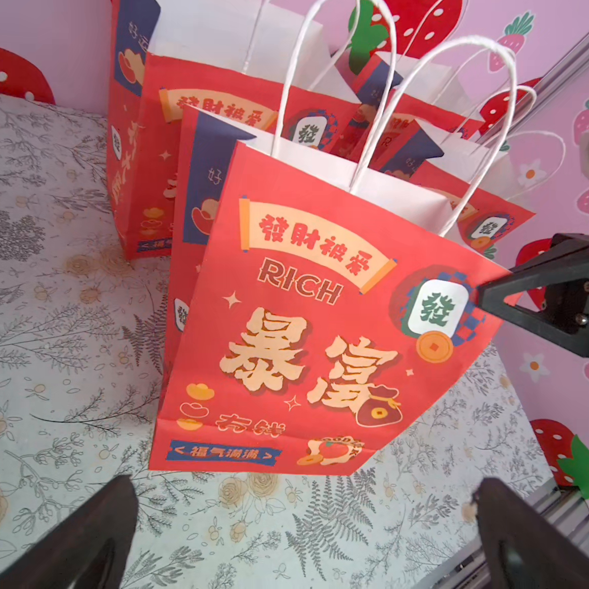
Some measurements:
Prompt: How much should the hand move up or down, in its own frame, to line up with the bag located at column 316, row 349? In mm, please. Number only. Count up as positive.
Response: -52

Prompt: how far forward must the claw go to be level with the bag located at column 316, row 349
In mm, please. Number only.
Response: 135

